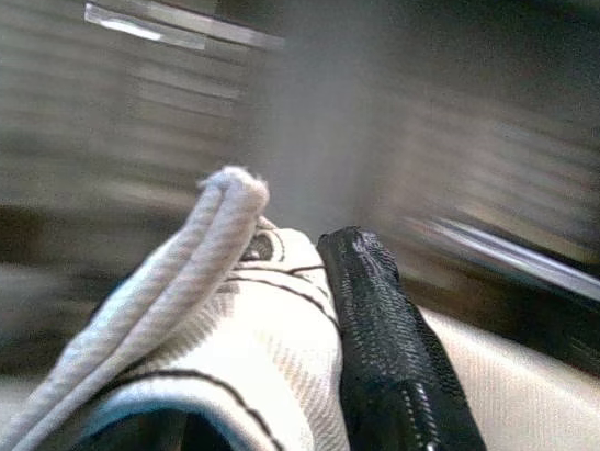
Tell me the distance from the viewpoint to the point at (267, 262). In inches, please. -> I'd estimate 2.8 inches.
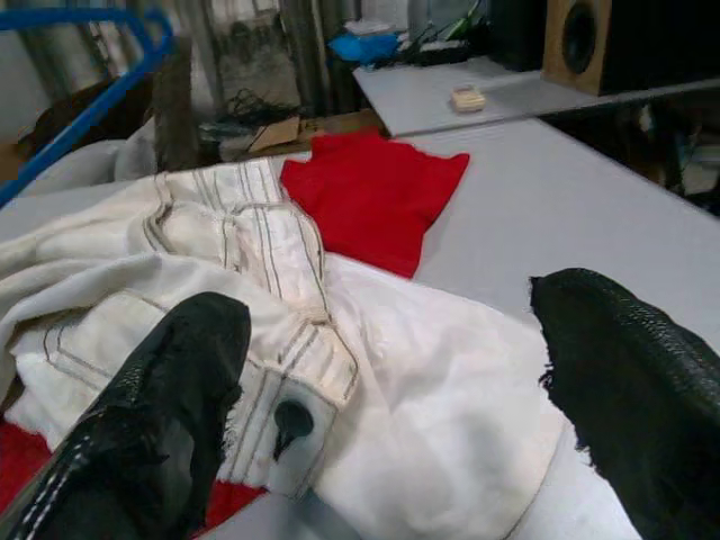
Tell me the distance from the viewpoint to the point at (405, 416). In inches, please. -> I'd estimate 9.1 inches.
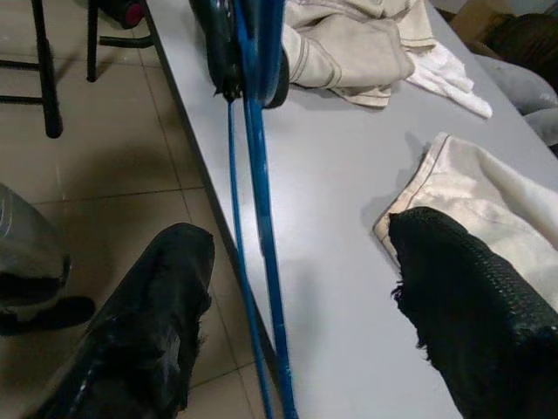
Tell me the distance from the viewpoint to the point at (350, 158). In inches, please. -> I'd estimate 13.9 inches.
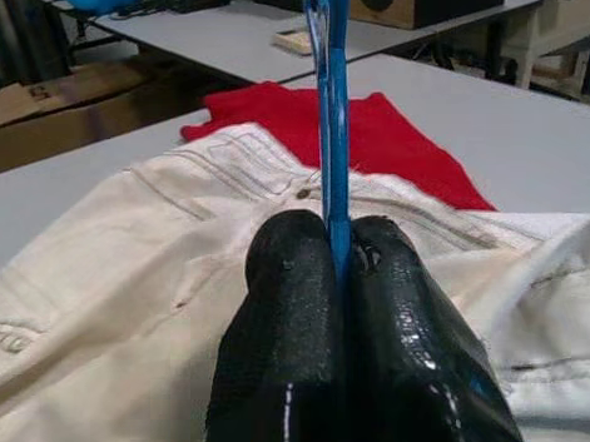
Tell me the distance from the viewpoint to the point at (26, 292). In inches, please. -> I'd estimate 11.3 inches.
